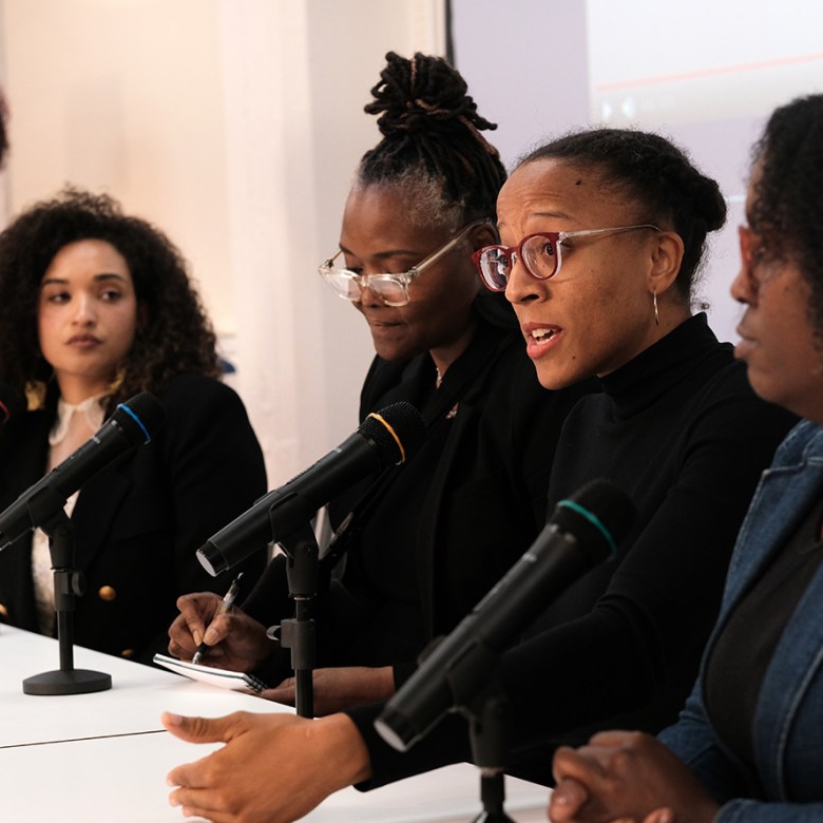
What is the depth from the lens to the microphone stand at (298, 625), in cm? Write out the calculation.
Edges: (308, 520), (300, 717)
Actual size across the line of sight ≈ 23.2 cm
Size in pixels = √((308 - 300)² + (717 - 520)²) = 197 px
Focal length ≈ 1540 px
Distance from the camera = focal length · actual size / size in pixels = 1540 · 23.2 / 197 = 181.4 cm
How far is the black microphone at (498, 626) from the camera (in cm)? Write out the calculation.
Edges: (619, 490), (394, 750)
Actual size across the line of sight ≈ 26.1 cm
Size in pixels = √((619 - 394)² + (750 - 490)²) = 344 px
Distance from the camera = focal length · actual size / size in pixels = 1540 · 26.1 / 344 = 116.8 cm
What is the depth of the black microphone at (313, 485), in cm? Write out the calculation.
Edges: (199, 563), (421, 416)
Actual size across the line of sight ≈ 30.6 cm
Size in pixels = √((421 - 199)² + (563 - 416)²) = 266 px
Distance from the camera = focal length · actual size / size in pixels = 1540 · 30.6 / 266 = 177.2 cm
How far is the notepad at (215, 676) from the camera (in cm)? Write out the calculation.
Edges: (154, 662), (263, 687)
Actual size across the line of sight ≈ 16.1 cm
Size in pixels = √((263 - 154)² + (687 - 662)²) = 112 px
Distance from the camera = focal length · actual size / size in pixels = 1540 · 16.1 / 112 = 221.4 cm
